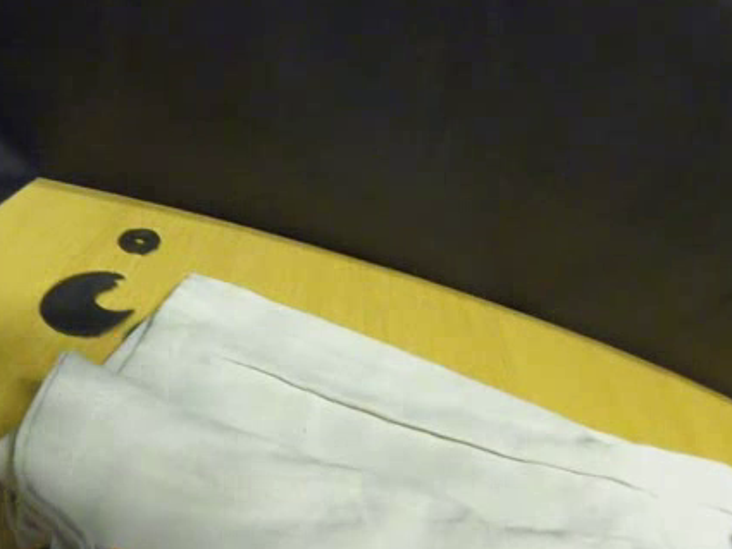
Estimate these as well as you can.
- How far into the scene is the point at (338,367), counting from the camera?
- Approximately 0.220 meters.
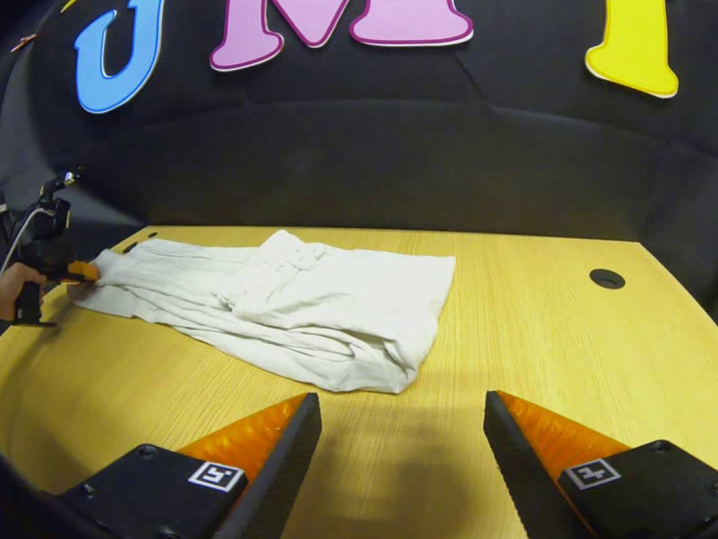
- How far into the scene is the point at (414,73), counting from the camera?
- Approximately 0.337 meters.
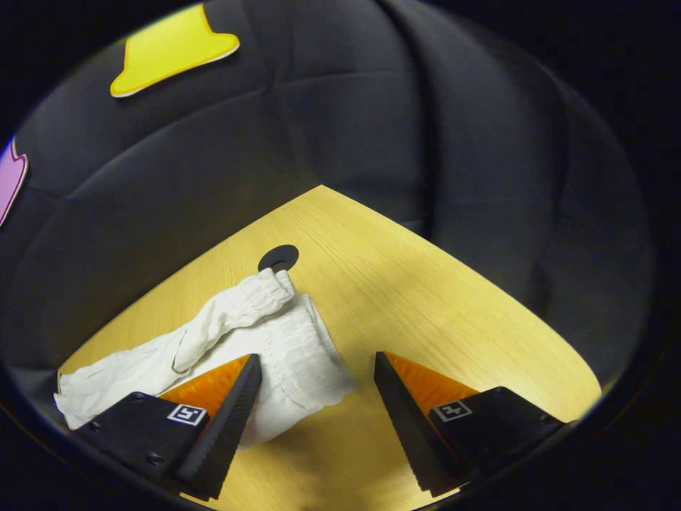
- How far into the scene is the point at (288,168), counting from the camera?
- Approximately 0.319 meters.
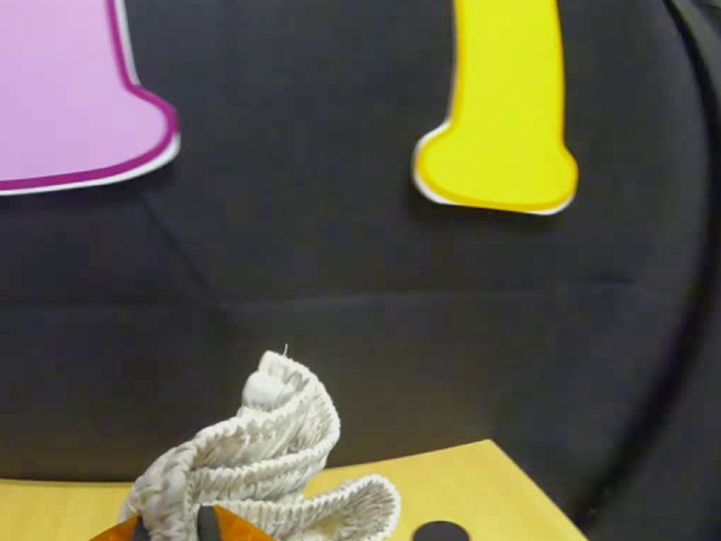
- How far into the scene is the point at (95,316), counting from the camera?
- Approximately 0.310 meters.
